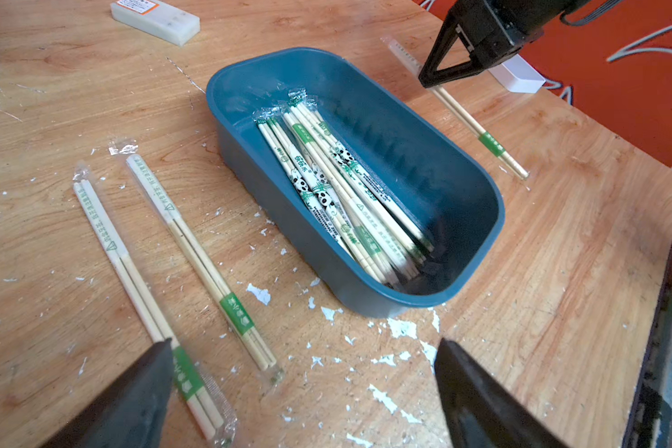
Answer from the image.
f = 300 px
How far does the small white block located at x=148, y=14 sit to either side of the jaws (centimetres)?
19.2 to the left
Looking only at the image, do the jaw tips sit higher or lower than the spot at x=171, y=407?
higher
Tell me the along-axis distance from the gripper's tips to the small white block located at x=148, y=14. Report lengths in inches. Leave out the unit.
14.5
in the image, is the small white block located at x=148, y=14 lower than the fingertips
no
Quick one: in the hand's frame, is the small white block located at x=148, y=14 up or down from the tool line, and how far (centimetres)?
9.4 up
